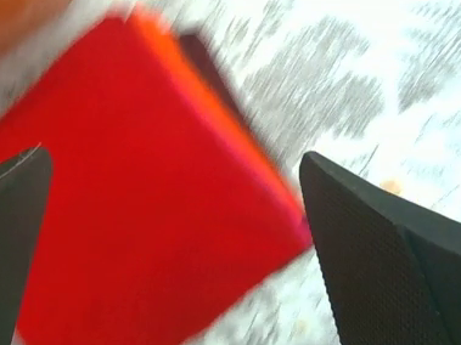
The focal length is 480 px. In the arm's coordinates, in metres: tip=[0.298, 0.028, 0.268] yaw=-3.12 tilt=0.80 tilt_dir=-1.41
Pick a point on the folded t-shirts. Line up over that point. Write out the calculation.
Folded t-shirts: at (125, 232)
Spot straight below the gripper: (212, 104)
Error right in the image ≈ -0.060 m
Error up in the image ≈ -0.092 m
Image right, in the arm's axes = (cos(yaw), sin(yaw)) = (cos(-3.12), sin(-3.12)) = (-1.000, -0.022)
Image up, in the arm's axes = (-sin(yaw), cos(yaw)) = (0.022, -1.000)
Move = error right * image right + error up * image up = -0.060 * (-1.000, -0.022) + (-0.092) * (0.022, -1.000) = (0.058, 0.093) m
New position = tip + move = (0.298, 0.028) + (0.058, 0.093) = (0.356, 0.121) m
Distance to move = sqrt(0.058^2 + 0.093^2) = 0.110 m
Lined up before moving (within 0.02 m)? 0.110 >= 0.02, so no
